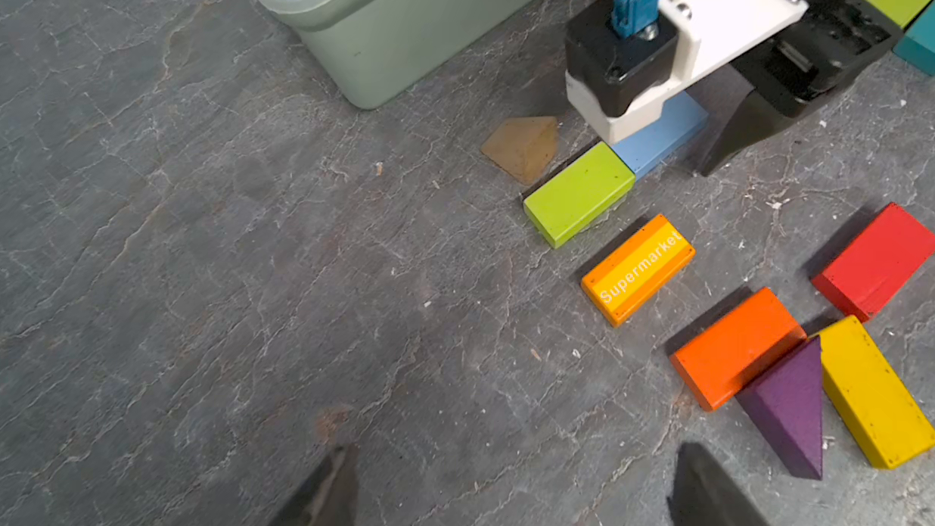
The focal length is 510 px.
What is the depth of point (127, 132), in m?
0.35
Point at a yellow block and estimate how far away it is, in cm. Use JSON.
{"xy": [890, 426], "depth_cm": 23.2}
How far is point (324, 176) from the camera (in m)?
0.33
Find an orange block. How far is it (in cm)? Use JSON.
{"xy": [734, 350], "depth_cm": 25.1}
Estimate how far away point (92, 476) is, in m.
0.26
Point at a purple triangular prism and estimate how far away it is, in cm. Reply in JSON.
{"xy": [779, 401], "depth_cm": 22.9}
